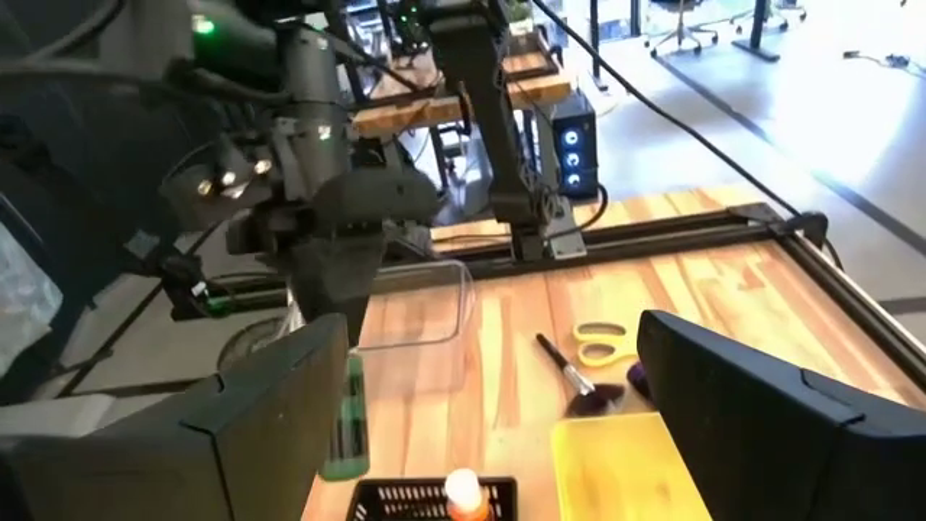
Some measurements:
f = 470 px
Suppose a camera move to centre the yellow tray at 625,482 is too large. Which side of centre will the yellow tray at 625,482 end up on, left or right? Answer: left
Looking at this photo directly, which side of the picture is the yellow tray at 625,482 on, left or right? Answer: right
